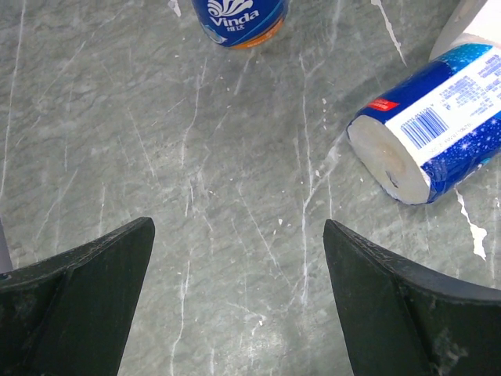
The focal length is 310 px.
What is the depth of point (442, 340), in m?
0.063
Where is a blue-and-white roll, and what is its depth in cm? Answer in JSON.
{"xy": [430, 131], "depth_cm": 23.4}
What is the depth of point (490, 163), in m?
0.331
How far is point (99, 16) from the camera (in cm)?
37.2
